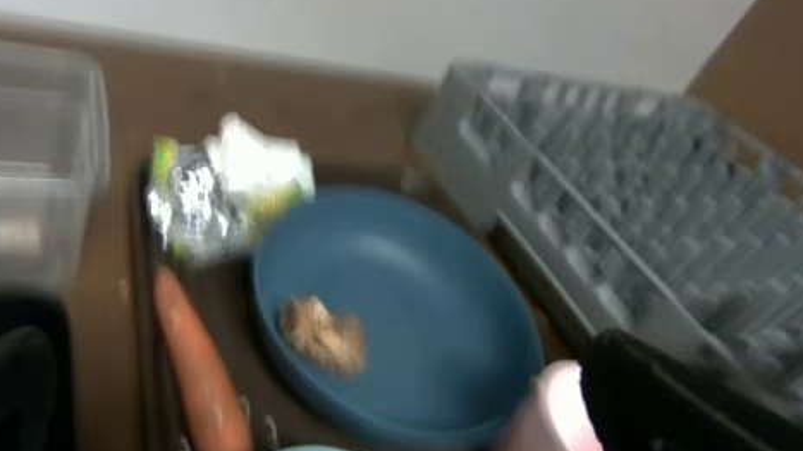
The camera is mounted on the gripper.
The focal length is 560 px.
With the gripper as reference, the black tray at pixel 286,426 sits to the left.
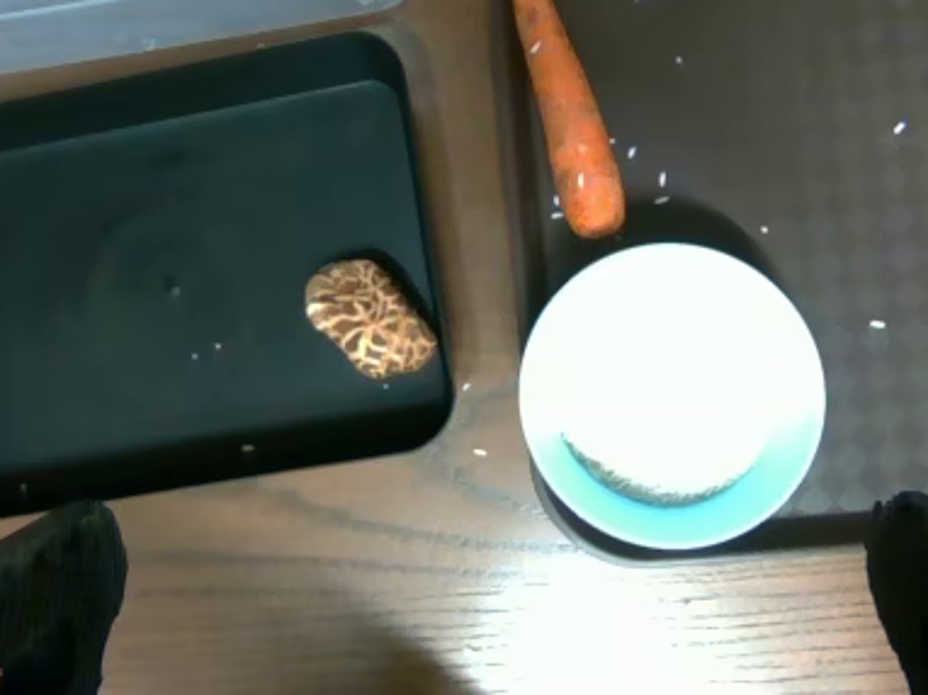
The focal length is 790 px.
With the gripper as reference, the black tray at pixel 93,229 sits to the left.
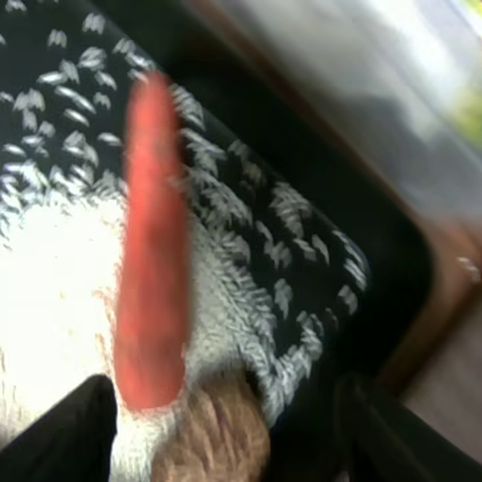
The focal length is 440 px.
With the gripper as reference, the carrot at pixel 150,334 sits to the left.
